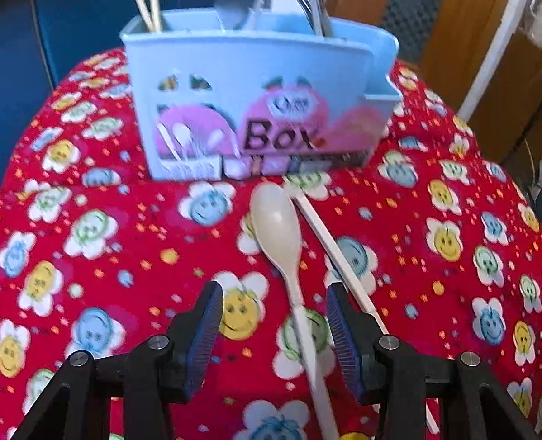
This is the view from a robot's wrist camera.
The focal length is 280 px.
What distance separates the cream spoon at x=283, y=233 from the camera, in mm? 166mm
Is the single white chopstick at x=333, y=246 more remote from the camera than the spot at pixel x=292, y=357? yes
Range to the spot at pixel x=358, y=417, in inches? 4.4in
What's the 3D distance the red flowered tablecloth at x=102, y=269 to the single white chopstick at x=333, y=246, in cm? 14.5cm
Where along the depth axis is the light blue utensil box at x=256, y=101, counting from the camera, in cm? 15.6cm
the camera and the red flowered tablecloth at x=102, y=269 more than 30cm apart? no
